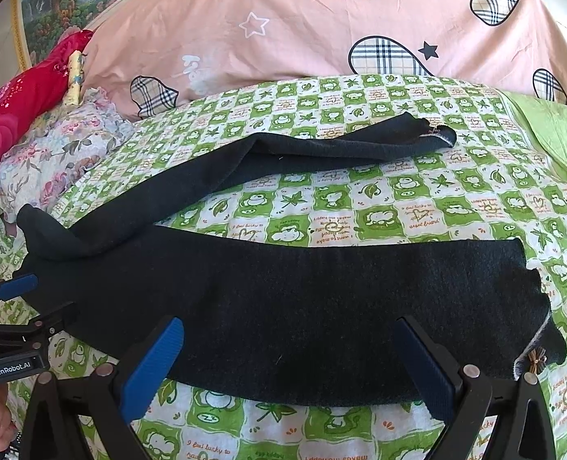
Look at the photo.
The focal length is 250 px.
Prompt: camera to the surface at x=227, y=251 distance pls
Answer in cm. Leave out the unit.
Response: 20.2

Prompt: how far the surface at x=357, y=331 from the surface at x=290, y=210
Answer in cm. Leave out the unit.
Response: 13.4

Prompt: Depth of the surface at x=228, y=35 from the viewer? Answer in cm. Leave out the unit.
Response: 37.3

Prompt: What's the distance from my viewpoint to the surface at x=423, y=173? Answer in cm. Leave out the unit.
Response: 22.8

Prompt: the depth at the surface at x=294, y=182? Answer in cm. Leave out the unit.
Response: 26.8

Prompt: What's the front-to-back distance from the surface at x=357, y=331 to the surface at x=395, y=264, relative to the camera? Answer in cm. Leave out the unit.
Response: 2.2

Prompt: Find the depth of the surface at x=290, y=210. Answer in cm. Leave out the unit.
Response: 23.3

